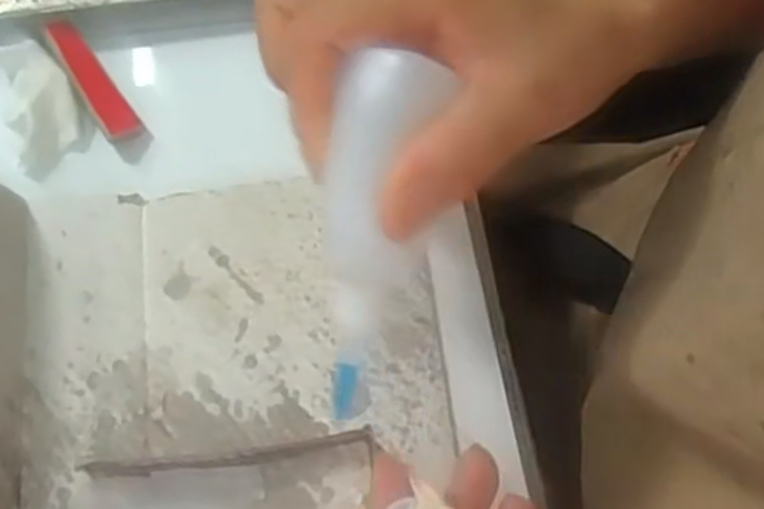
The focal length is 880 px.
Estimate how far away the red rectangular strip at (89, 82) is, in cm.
36.9
